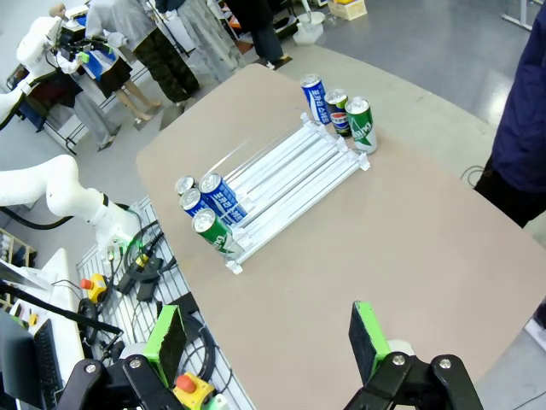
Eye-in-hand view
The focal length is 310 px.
Q: I'd like the distance from the camera to the spot at <376, 23>. (Unit: metres) A rough figure will do.
A: 2.5 metres
Q: Who's farther from the camera here, the spot at <127, 124> or the spot at <78, 342>?
A: The spot at <127, 124>
Q: Estimate the camera's range to the spot at <419, 33>. (Unit: metres) A rough figure will do.
A: 2.2 metres
